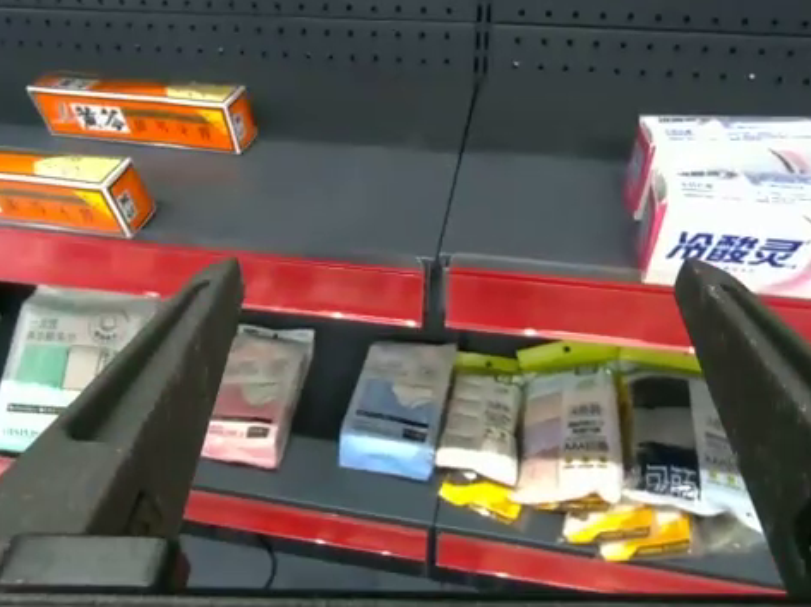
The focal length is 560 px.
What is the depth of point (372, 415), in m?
0.709
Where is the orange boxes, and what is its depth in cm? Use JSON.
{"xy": [12, 184], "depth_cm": 38.5}
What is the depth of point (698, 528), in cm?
60.9
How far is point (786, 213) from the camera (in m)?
0.299
